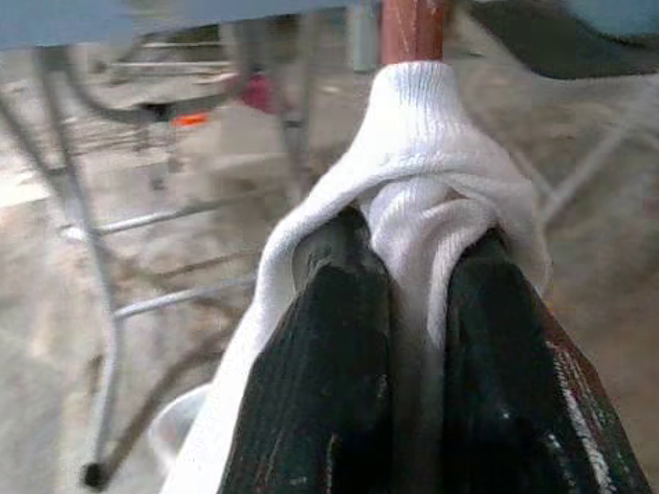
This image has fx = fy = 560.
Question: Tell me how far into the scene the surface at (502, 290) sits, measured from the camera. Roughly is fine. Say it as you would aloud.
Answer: three inches

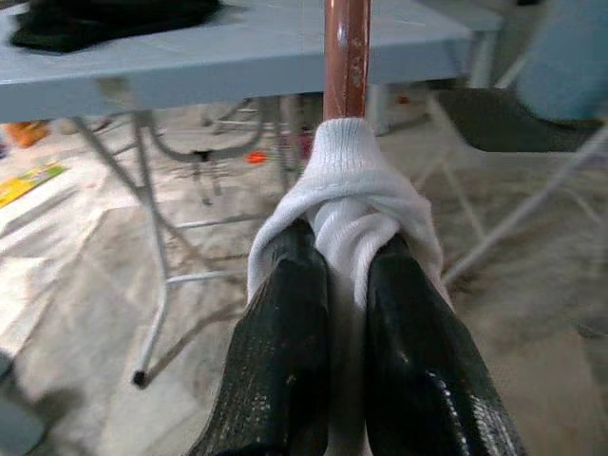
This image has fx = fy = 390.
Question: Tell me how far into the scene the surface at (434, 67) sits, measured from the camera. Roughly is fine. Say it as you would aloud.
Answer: seventeen inches

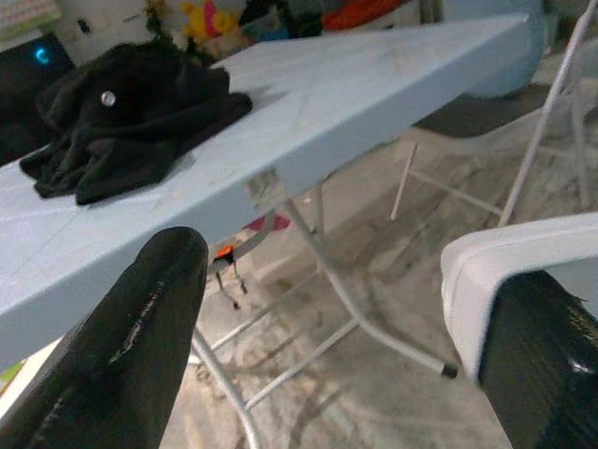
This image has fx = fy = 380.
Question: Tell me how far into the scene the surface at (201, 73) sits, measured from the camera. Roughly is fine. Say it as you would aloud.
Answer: eighteen inches

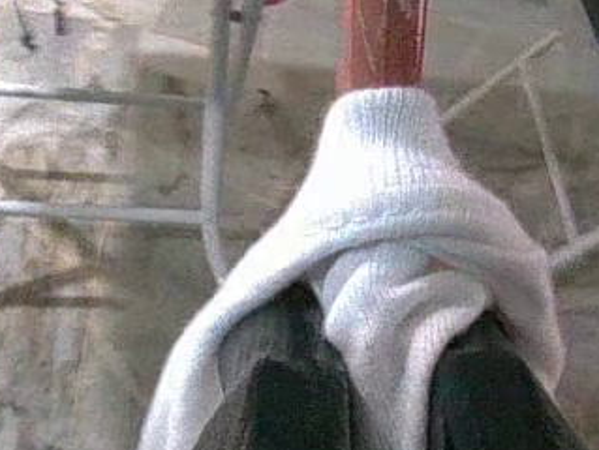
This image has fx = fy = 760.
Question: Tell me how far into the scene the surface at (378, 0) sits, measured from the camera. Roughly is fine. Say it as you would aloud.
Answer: four inches

